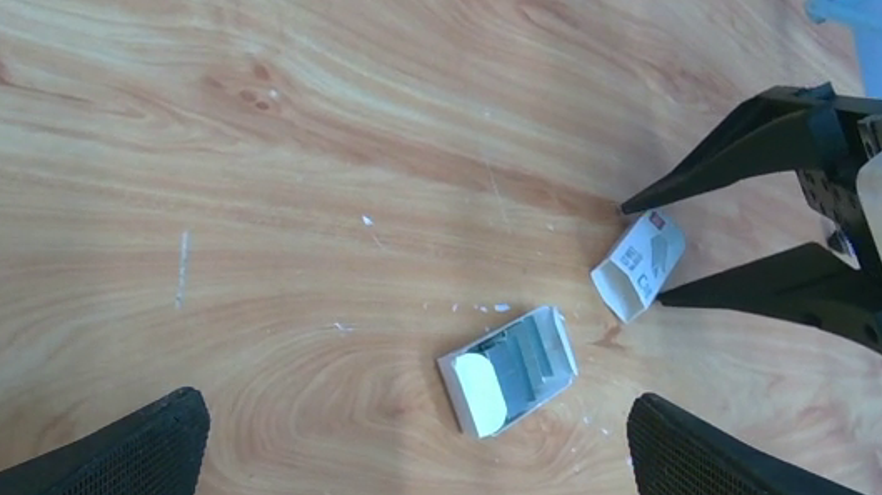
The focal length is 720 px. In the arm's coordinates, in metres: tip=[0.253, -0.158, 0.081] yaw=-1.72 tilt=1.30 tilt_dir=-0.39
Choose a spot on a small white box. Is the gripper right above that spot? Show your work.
Small white box: at (627, 277)
Where the gripper would land: (244, 443)
Gap right in the picture ≈ 0.178 m
Gap up in the picture ≈ 0.096 m
Picture right, in the arm's axes = (cos(yaw), sin(yaw)) = (cos(-1.72), sin(-1.72)) = (-0.149, -0.989)
Picture up, in the arm's axes = (-sin(yaw), cos(yaw)) = (0.989, -0.149)
Move = gap right × picture right + gap up × picture up = 0.178 × (-0.149, -0.989) + 0.096 × (0.989, -0.149) = (0.068, -0.190) m
New position = tip + move = (0.253, -0.158) + (0.068, -0.190) = (0.321, -0.348) m
Length of the move = √(0.068² + (-0.190)²) = 0.202 m
Lined up (within 0.02 m)? 0.202 ≥ 0.02, so no
